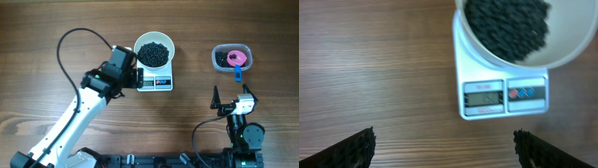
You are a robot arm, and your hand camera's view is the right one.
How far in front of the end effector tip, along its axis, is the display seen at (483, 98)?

14.0 cm.

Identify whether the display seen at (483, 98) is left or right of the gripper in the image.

Right.

